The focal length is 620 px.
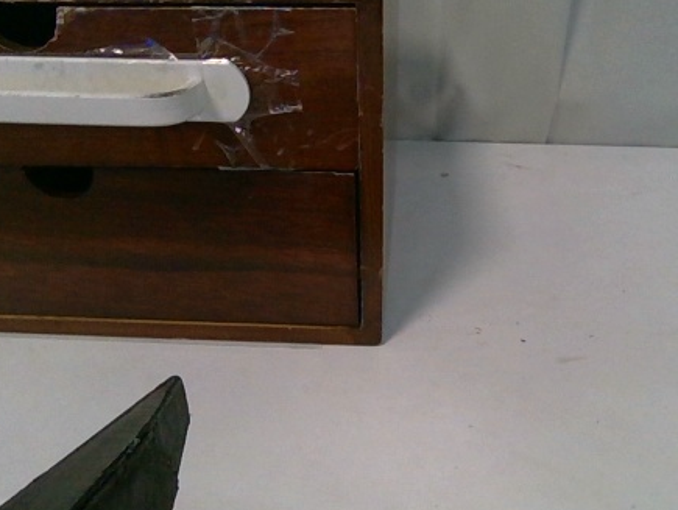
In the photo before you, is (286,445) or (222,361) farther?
(222,361)

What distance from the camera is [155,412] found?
91 millimetres

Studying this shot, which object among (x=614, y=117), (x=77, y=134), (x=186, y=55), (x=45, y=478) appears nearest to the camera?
(x=45, y=478)

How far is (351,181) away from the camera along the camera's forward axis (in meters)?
0.324

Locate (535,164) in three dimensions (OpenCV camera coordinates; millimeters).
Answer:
(199, -91, 615)

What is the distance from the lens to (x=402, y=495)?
11.52 inches

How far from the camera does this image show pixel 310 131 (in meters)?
0.312

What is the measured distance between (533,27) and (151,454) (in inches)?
23.04

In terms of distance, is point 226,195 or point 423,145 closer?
point 226,195

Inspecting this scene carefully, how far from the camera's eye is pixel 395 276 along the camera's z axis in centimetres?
45.3

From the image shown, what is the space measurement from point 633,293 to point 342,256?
0.222 metres

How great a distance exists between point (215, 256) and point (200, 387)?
0.246 feet

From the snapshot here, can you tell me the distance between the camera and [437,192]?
0.567m

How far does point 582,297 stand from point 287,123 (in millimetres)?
245

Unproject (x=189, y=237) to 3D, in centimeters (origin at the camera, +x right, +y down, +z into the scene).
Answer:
(-8.3, -1.0, 35.4)

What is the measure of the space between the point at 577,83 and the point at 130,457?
618 mm

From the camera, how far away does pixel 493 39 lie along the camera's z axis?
1.937ft

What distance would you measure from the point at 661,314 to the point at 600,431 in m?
0.129

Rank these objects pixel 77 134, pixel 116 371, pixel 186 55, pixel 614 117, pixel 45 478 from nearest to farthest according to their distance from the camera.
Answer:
pixel 45 478 → pixel 186 55 → pixel 77 134 → pixel 116 371 → pixel 614 117

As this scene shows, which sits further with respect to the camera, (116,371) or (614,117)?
(614,117)

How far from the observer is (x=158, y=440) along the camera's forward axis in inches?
3.59

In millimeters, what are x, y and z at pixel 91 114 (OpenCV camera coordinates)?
(-110, -62, 282)

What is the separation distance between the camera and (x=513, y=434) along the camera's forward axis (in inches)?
12.65
